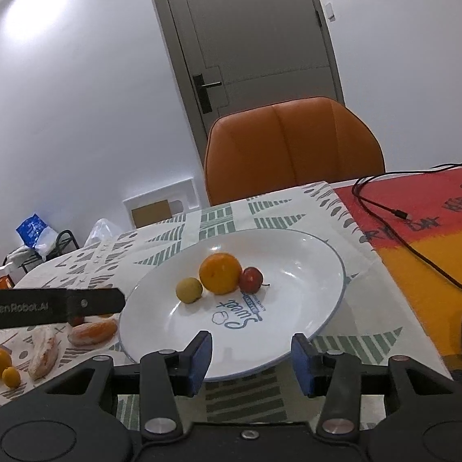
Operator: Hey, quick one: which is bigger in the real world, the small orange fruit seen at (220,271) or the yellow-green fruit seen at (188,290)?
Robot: small orange fruit
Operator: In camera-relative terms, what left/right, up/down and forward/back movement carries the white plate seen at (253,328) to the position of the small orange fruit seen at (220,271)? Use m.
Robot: 0.033 left / 0.048 up / 0.042 forward
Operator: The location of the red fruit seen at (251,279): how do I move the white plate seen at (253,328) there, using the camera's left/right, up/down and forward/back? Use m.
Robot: 0.002 left / 0.041 up / 0.032 forward
